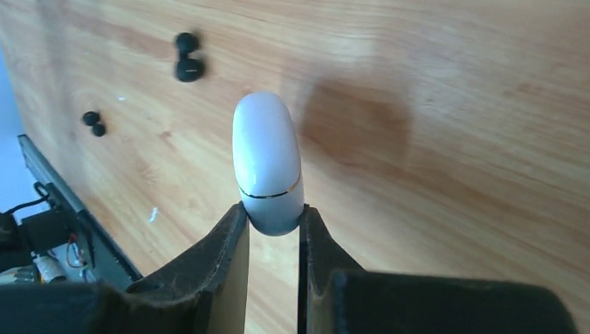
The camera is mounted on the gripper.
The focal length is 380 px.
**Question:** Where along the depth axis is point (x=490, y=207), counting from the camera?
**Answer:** 0.121 meters

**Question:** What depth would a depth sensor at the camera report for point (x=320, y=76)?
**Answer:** 0.154 meters

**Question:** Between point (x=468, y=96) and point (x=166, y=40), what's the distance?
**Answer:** 0.186 meters

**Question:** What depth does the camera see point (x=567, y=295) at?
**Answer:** 0.112 meters

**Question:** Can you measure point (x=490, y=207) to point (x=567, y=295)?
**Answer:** 0.032 meters

